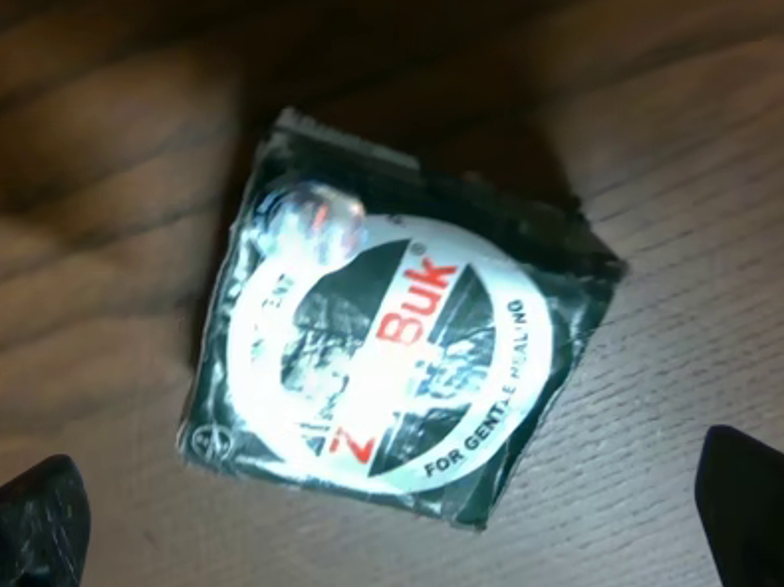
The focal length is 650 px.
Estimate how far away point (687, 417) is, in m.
0.150
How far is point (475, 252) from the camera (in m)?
0.102
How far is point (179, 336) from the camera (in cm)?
13.4
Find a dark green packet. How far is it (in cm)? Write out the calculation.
Location: (413, 290)
Edge pixels: (219, 278), (552, 396)
Apparent size = √((552 − 219)² + (396 − 278)²) = 353 px
Actual size ≈ 6.1 cm
Distance = focal length × actual size ÷ apparent size = 650 × 6.1 ÷ 353 = 11.2 cm
